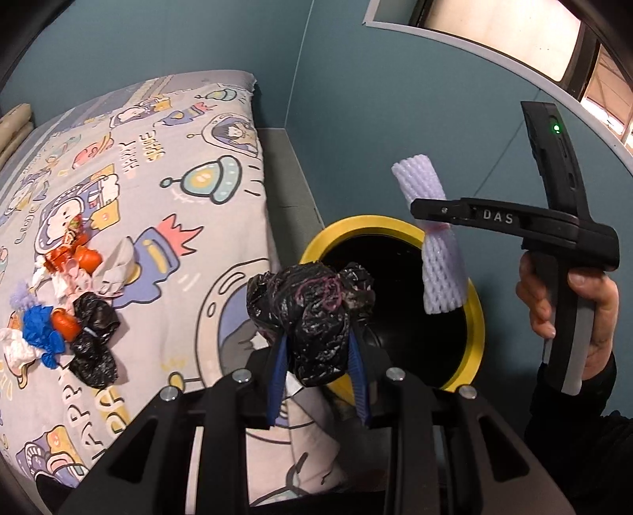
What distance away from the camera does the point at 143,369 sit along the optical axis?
219 millimetres

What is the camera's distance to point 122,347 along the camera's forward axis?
0.225 meters

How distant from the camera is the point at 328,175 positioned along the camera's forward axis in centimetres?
96.8

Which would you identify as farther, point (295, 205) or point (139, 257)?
point (295, 205)

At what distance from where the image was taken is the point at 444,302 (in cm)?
19.1

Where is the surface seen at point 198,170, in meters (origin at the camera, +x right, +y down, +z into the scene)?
(-0.244, -0.202, 0.429)

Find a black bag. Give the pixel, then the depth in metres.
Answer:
(312, 313), 0.114 metres

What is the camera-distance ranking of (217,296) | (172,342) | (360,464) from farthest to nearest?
1. (360,464)
2. (217,296)
3. (172,342)

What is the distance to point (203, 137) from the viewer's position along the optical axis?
19.89 inches

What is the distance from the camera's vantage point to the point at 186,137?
49.4 centimetres

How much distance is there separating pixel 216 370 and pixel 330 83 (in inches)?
42.83

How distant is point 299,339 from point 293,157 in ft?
4.734

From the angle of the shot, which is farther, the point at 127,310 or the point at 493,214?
the point at 127,310

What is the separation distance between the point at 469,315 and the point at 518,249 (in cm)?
14.6

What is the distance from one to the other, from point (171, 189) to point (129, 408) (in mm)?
379

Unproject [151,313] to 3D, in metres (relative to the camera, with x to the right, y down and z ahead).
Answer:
(-0.216, 0.058, 0.261)

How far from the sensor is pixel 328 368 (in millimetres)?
113

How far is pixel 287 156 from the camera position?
4.438ft
